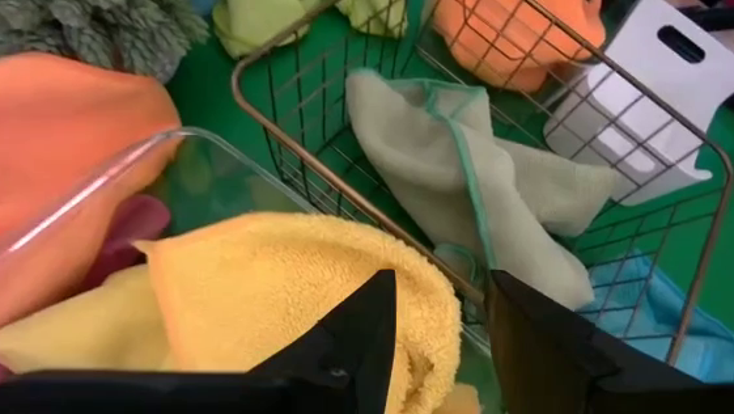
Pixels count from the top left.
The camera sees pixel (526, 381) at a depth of 76 mm.
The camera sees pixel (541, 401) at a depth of 70 mm.
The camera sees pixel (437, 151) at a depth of 312 mm.
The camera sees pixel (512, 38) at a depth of 345 mm.
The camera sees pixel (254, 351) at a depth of 174 mm.
